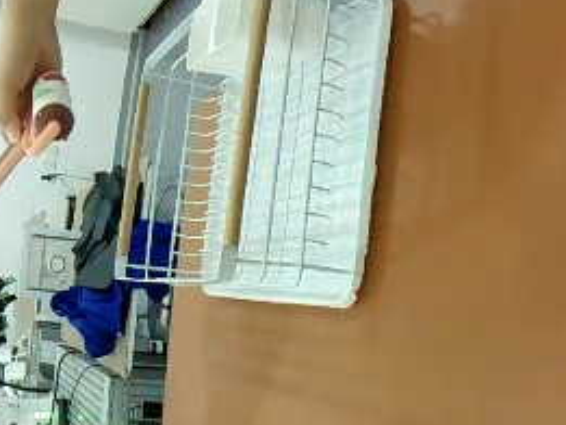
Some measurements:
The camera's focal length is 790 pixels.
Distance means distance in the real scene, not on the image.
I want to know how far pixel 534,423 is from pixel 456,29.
around 0.345 m
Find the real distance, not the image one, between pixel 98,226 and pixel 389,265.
around 1.721 m
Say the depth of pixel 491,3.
around 0.620 m
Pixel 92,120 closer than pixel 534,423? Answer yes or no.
no
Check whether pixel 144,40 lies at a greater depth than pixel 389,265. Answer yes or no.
yes
